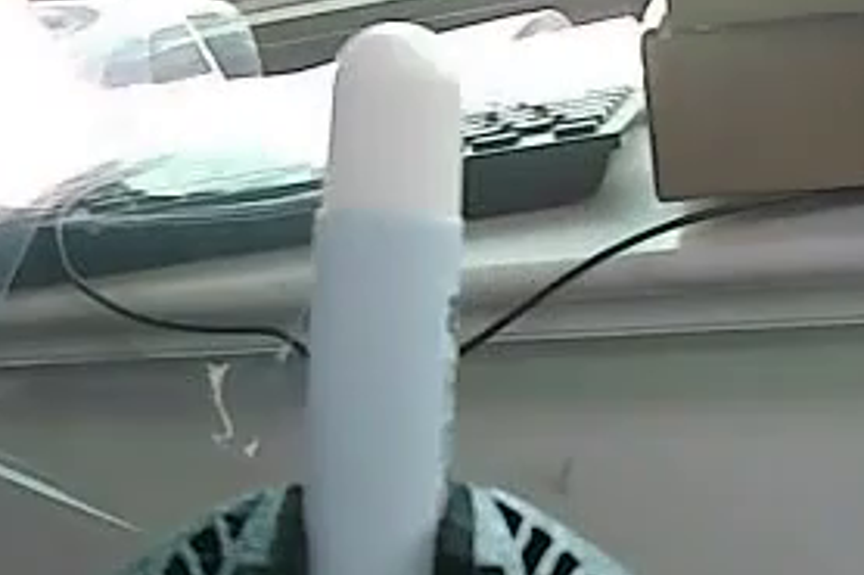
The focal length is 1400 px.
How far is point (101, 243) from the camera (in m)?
0.54
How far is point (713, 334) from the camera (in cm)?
45.0
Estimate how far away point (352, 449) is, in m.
0.13
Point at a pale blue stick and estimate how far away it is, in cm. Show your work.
Pixel: (377, 405)
Edge pixels: (307, 537), (435, 543)
Apparent size = sqrt((435 - 307)**2 + (543 - 537)**2) = 128 px
Real size ~ 1.2 cm
Depth = focal length * real size / apparent size = 1400 * 1.2 / 128 = 13.1 cm
